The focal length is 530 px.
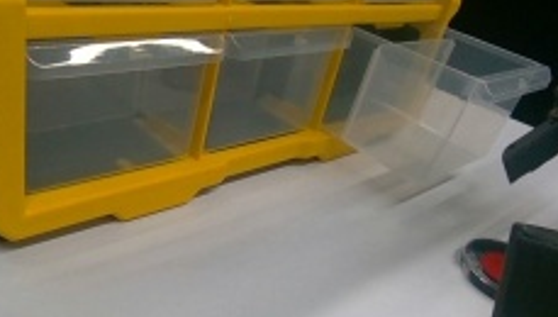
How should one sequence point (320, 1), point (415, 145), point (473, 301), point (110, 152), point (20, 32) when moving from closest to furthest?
1. point (20, 32)
2. point (110, 152)
3. point (473, 301)
4. point (320, 1)
5. point (415, 145)

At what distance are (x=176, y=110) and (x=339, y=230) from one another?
0.429 ft

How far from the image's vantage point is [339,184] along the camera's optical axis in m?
0.408

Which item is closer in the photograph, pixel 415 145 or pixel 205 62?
pixel 205 62

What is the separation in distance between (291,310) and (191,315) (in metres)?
0.054

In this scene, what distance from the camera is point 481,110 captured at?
38.8 centimetres

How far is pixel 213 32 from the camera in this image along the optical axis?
0.965 ft

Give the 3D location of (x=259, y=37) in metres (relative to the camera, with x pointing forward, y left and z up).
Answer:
(0.321, 0.013, 0.071)

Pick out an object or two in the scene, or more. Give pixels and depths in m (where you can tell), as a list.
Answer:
- disc (486,267): 0.342 m
- clear tilted box (437,96)

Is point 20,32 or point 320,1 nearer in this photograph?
point 20,32

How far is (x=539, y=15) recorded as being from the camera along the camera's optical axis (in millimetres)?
926

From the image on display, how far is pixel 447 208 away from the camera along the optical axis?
0.418m

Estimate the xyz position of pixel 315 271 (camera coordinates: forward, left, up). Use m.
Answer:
(0.306, -0.020, -0.065)

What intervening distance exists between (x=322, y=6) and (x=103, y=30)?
163 mm

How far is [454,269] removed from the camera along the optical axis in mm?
347

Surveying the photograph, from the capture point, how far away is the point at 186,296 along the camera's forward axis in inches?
10.22

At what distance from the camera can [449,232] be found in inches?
15.21

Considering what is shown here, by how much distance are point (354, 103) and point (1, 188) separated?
253 millimetres
